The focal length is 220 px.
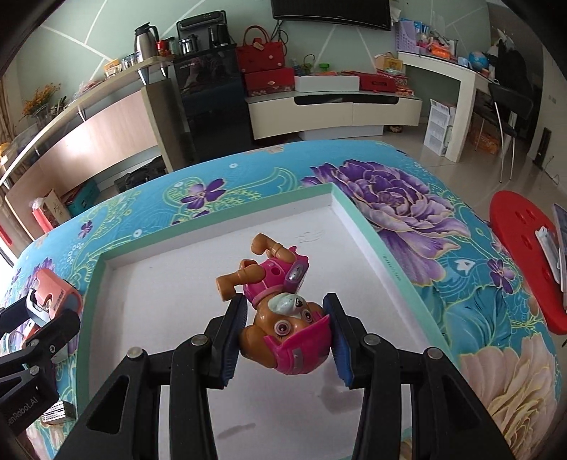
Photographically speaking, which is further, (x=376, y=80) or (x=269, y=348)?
(x=376, y=80)

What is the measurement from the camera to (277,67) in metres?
1.081

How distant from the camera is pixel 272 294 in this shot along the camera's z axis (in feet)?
0.336

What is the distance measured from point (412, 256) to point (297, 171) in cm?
18.7

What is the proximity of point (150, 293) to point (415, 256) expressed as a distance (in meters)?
0.264

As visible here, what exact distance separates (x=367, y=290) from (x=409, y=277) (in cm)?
4.3

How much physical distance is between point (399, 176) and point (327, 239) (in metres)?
0.166

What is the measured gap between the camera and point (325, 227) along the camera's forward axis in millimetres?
224

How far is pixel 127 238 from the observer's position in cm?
24.6

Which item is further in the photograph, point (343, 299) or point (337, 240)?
point (337, 240)

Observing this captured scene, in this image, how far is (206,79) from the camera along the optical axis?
853 mm

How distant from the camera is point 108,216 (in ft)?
0.935

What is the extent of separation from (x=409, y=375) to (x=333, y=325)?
41 millimetres

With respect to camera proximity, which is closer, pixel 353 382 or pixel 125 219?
pixel 353 382

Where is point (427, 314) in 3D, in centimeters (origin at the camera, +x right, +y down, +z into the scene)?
(9.8, 5.6, 11.7)

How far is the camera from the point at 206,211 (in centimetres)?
26.4

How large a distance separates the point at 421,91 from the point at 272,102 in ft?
4.848

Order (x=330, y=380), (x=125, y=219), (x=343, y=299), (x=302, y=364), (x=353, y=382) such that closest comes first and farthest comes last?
(x=353, y=382)
(x=302, y=364)
(x=330, y=380)
(x=343, y=299)
(x=125, y=219)

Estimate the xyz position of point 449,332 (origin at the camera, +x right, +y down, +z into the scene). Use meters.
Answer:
(0.137, 0.082, 0.126)

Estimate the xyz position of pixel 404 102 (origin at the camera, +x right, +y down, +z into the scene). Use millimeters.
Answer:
(864, -937, 1208)

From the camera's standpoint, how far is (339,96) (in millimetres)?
1132

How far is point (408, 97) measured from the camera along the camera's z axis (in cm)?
120.7

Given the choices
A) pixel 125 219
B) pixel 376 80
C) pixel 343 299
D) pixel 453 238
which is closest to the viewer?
pixel 343 299
